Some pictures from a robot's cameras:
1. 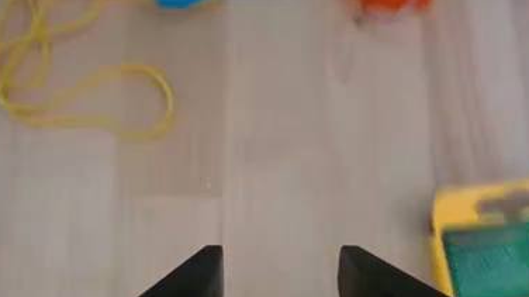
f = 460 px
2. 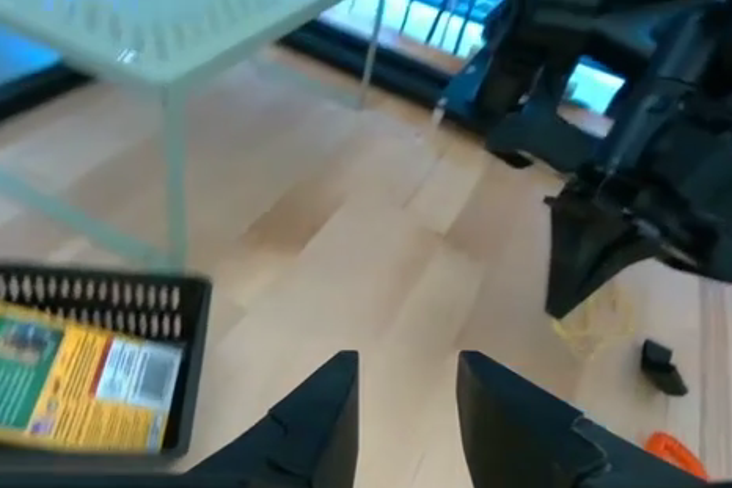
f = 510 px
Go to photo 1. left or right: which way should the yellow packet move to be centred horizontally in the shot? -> Left.
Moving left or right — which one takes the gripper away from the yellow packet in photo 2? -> Right.
